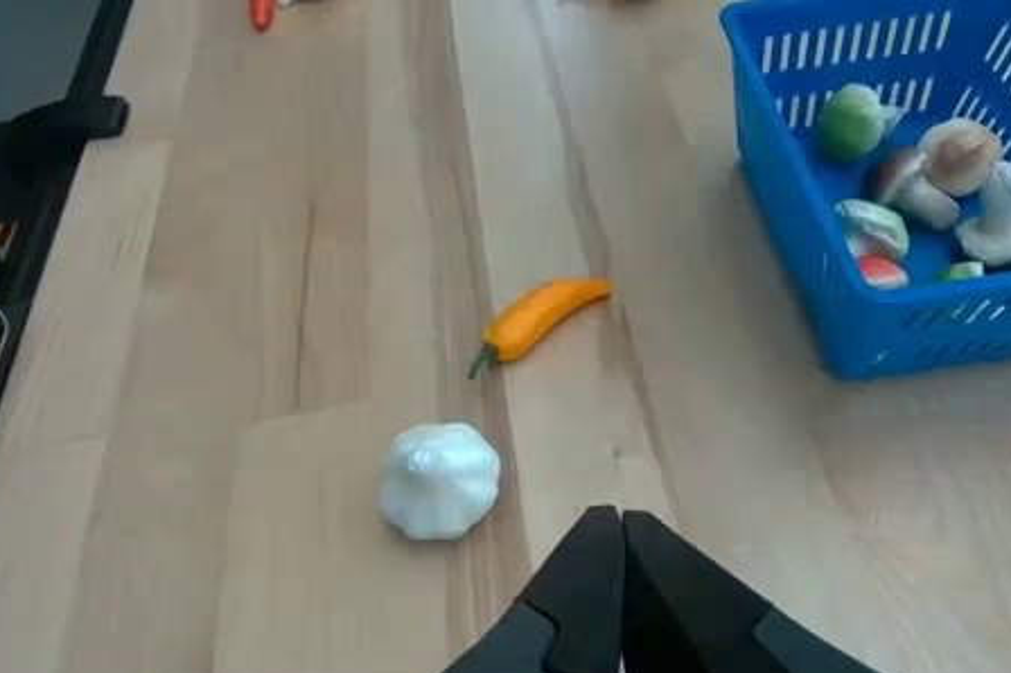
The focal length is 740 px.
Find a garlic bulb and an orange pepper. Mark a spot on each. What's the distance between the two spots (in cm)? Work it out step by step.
Garlic bulb: pixel (441, 479), depth ≈ 20.7 cm
Orange pepper: pixel (535, 317), depth ≈ 25.5 cm
Offset in the image plane ≈ 5.8 cm
Depth offset = 25.5 − 20.7 = 4.8 cm
Distance = √(offset in the image plane² + depth offset²) = √(5.8² + 4.8²) = 7.5 cm
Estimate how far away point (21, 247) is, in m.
0.312
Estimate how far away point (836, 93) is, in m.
0.293
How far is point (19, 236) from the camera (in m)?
0.317
